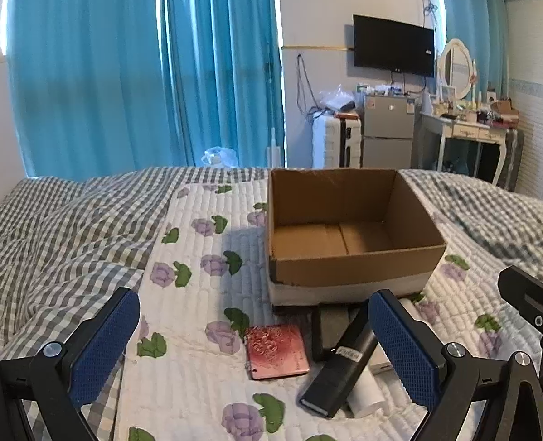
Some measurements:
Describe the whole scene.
A bed with floral and striped bedding holds an open brown box, a red patterned item, a long black item and a few other small things. Behind it are blue curtains, a wall-mounted screen, a small fridge and a dressing table with an oval mirror. Dark gripper fingers reach in from the bottom and right edges.
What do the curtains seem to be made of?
Blue fabric
How far is the red patterned card case at [278, 352] from where the picture was taken? I need it in mm.
It's 294 mm away.
how much behind the white quilt at [196, 400] is the open cardboard box at [355, 264]
I need it in mm.
My estimate is 70 mm.
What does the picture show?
A gripper is held over a bed where an open brown box and several small items lie on floral bedding.
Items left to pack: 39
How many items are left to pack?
39 items
